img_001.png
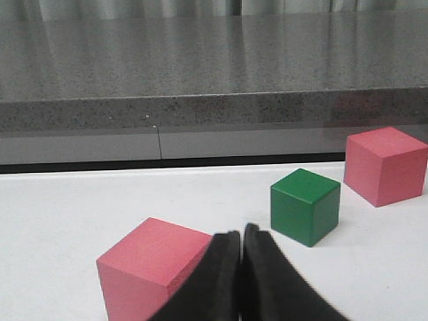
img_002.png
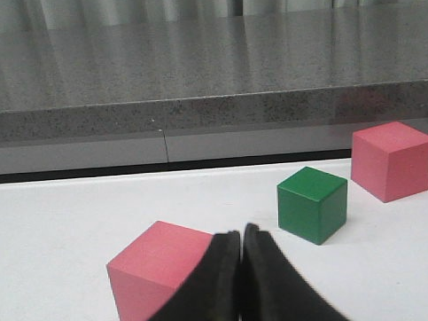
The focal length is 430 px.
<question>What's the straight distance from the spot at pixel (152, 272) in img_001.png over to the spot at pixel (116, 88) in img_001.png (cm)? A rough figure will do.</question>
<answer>32</answer>
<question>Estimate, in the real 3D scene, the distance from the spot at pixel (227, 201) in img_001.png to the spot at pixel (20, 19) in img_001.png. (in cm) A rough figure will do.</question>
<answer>94</answer>
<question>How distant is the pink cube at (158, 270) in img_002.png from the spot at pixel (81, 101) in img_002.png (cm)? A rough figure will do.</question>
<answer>31</answer>
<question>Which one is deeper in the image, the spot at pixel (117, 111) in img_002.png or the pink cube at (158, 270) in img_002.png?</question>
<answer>spot at pixel (117, 111) in img_002.png</answer>
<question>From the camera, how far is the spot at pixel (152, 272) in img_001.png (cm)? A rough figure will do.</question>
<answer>30</answer>
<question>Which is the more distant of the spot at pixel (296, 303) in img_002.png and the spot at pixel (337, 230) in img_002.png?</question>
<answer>spot at pixel (337, 230) in img_002.png</answer>
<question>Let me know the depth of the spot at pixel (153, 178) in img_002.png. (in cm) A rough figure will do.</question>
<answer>55</answer>
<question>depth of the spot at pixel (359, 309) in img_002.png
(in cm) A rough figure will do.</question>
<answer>33</answer>
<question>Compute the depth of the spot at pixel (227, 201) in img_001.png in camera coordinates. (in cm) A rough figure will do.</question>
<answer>49</answer>
